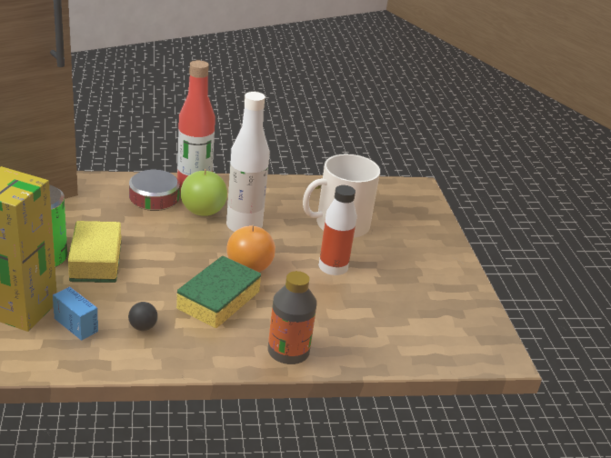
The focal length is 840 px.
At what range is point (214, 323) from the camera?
45.38 inches

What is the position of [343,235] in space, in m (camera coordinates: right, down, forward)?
(0.056, 0.010, 1.253)

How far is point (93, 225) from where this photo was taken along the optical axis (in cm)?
126.4

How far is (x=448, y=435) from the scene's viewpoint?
7.410 feet

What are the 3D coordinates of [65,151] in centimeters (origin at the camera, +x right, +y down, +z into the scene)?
(-38.7, -12.6, 133.9)

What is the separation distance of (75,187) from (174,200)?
16.6 cm

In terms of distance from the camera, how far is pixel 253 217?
134.7cm

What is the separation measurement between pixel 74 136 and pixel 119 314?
341mm

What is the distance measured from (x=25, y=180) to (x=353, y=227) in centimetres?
47.7

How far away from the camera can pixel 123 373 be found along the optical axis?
1.066m

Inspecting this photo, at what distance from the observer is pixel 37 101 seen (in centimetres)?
126.5

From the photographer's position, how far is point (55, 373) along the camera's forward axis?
105.2 cm

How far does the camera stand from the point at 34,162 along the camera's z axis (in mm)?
1314

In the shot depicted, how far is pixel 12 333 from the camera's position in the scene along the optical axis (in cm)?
110.4

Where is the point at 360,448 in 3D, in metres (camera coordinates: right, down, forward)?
(0.143, 0.571, 2.185)
